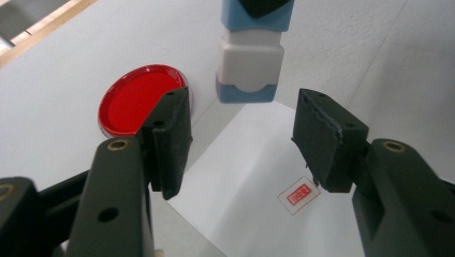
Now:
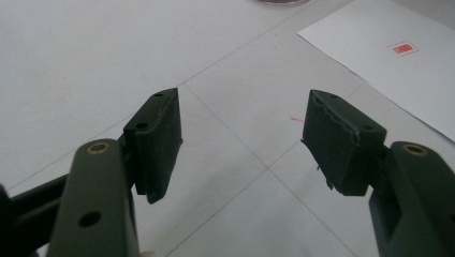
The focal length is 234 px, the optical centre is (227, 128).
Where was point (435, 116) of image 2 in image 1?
out of view
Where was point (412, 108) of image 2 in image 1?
out of view
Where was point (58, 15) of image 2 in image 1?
out of view
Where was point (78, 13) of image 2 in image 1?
out of view
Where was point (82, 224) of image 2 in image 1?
on the gripper
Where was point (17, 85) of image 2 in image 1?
out of view
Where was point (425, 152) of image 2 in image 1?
on the gripper
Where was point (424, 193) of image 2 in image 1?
on the gripper
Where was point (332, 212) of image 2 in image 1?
out of view
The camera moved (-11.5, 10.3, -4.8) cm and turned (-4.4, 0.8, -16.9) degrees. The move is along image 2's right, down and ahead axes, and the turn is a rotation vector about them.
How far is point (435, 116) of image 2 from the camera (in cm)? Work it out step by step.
In image 1: out of view, so can't triangulate
Depth ≈ 15.5 cm
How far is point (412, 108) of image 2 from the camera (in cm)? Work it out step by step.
In image 1: out of view, so can't triangulate
Depth ≈ 15.9 cm
